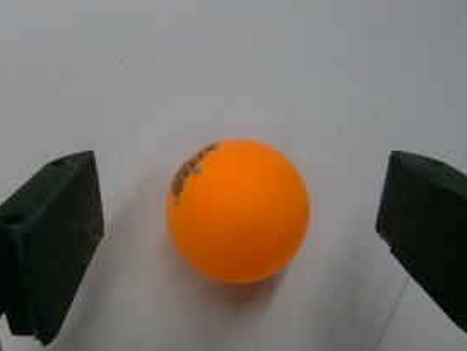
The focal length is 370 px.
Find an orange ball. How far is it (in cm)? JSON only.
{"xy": [236, 211], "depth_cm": 8.8}
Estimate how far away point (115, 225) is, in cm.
11.9
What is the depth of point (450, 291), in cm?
7.9
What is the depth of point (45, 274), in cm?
7.2
